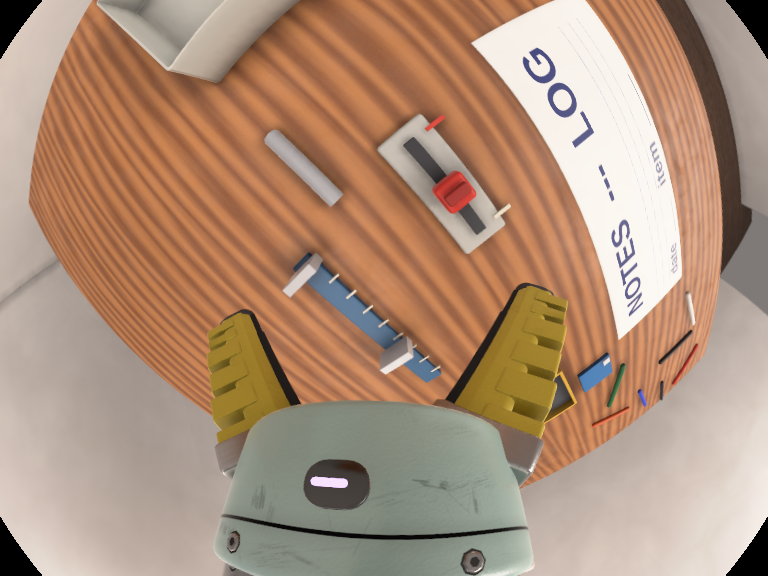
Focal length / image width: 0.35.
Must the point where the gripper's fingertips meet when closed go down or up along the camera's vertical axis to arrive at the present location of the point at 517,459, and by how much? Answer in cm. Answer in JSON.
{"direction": "down", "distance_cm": 1.8}

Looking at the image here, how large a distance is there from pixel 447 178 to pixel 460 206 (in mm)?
24

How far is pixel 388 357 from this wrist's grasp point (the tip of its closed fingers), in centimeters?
18.2

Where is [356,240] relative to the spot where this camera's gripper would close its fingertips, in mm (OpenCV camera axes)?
(-25, -62, 135)

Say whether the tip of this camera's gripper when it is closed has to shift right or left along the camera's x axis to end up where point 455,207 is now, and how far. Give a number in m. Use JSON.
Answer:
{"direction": "right", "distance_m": 0.057}

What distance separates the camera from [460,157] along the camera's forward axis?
0.698 ft

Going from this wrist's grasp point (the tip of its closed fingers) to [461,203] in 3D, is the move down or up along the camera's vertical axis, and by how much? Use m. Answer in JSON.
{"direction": "up", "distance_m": 0.083}

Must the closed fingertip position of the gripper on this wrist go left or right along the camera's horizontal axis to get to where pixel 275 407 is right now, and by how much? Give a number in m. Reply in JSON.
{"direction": "left", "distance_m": 0.029}

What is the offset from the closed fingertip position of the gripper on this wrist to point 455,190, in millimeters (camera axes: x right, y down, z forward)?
(54, -90, 70)

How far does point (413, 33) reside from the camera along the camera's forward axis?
157mm

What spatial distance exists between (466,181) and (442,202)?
26 mm

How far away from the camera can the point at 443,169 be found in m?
0.212

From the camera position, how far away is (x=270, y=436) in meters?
0.041

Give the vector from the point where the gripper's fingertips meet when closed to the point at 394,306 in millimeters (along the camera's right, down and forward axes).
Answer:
(12, 3, 169)

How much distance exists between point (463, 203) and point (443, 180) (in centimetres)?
2.4

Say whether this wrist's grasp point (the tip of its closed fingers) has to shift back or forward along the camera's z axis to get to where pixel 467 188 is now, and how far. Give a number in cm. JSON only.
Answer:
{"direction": "forward", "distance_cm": 6.9}

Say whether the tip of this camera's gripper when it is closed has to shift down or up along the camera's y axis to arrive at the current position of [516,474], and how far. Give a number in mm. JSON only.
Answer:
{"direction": "down", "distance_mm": 22}

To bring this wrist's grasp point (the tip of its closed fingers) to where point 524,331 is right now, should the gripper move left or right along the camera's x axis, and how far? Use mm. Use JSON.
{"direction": "right", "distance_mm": 45}

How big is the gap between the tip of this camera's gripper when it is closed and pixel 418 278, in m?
0.160

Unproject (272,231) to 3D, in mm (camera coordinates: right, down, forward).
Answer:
(-110, -56, 246)
